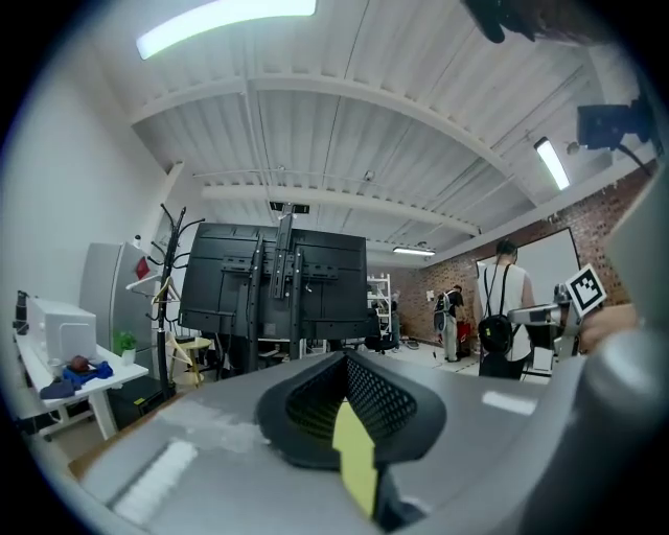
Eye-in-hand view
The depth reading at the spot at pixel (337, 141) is one hundred forty-six centimetres.
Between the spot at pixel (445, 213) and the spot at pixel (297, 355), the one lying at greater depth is the spot at pixel (445, 213).
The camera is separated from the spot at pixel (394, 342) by two hundred eighty-three centimetres.
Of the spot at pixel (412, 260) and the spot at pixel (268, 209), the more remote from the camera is the spot at pixel (412, 260).
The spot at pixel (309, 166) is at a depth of one hundred eighty-two centimetres.
